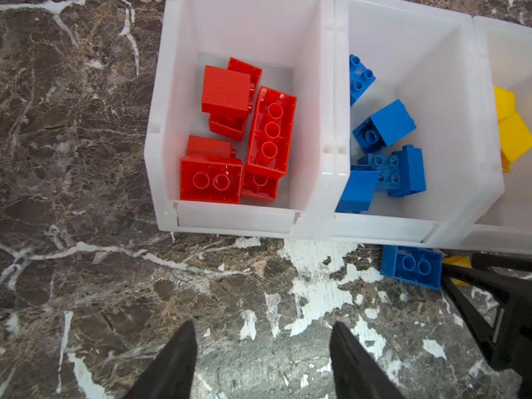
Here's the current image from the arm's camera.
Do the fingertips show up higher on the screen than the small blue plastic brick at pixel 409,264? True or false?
false
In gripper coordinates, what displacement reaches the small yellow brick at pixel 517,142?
right: 0.228 metres, up: 0.037 metres, forward: 0.144 metres
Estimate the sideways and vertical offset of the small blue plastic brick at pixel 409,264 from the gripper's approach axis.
right: 0.139 metres, down: 0.060 metres
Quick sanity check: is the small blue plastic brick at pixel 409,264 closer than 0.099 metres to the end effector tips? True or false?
false
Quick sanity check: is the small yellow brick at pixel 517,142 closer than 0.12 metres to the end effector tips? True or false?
false
